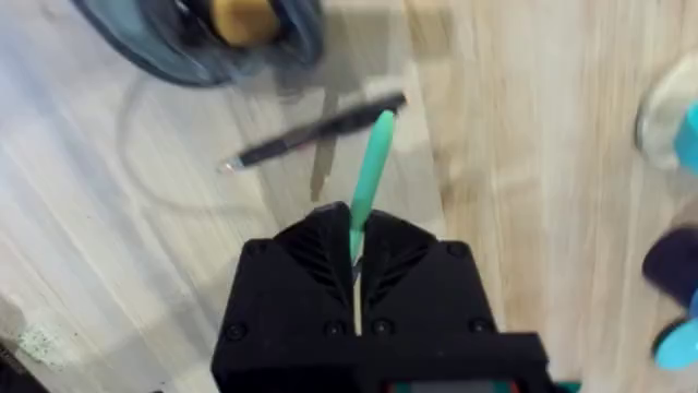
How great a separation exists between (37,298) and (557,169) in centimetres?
44.1

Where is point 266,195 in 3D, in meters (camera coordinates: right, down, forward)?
(-0.068, 0.004, 0.310)

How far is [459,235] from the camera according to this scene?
1.184 feet

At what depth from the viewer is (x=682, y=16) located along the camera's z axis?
0.308 metres

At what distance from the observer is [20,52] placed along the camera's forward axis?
24.1 cm

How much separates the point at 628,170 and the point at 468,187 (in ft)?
0.512

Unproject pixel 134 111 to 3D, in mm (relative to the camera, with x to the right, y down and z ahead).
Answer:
(-146, -53, 267)

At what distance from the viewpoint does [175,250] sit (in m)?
0.316

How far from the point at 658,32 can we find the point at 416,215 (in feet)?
0.774

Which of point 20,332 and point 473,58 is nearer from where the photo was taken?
point 473,58

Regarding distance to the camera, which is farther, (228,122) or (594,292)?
(594,292)

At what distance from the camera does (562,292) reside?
418 millimetres

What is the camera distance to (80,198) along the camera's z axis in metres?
0.285

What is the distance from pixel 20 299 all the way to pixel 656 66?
538 millimetres

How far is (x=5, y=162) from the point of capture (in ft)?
0.872

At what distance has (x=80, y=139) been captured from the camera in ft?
0.879

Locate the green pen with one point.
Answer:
(371, 164)

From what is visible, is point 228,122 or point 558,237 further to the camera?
point 558,237
